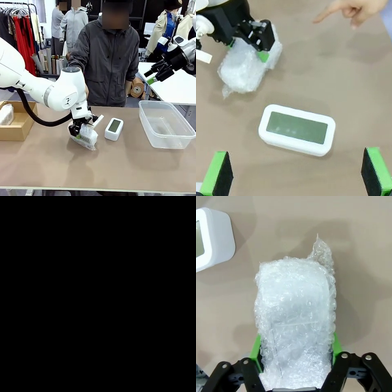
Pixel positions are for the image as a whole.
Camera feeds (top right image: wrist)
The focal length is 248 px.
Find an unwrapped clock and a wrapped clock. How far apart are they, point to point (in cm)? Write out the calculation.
Unwrapped clock: at (297, 129), depth ≈ 44.3 cm
Wrapped clock: at (242, 70), depth ≈ 46.8 cm
Gap in the image plane ≈ 15.1 cm
Depth gap = 46.8 − 44.3 = 2.5 cm
Total distance = √(gap in the image plane² + depth gap²) = √(15.1² + 2.5²) = 15.3 cm
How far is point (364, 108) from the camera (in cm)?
50.6
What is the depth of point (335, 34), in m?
0.596
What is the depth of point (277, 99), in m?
0.523
